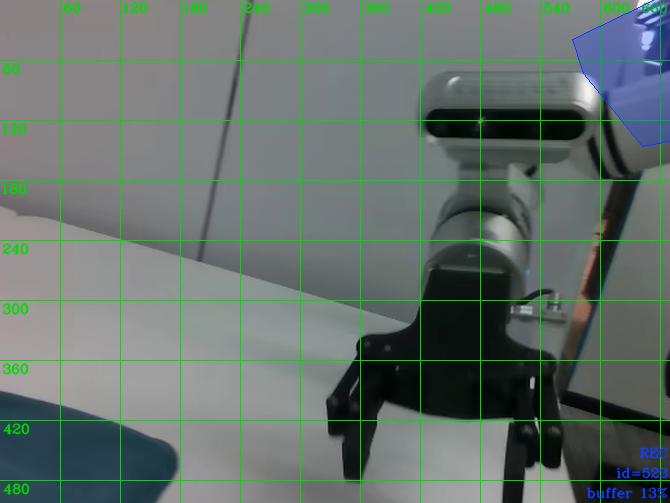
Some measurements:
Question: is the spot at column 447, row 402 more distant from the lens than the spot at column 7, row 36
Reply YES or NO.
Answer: NO

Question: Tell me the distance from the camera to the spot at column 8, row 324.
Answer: Maybe 0.582 m.

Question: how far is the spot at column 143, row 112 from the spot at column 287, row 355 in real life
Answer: Estimated: 0.373 m.

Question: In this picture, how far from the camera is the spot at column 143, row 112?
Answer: It's roughly 0.884 m from the lens.

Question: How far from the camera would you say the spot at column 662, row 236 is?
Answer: About 2.091 m from the camera.

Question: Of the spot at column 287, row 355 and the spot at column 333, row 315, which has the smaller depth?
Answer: The nearer one is the spot at column 287, row 355.

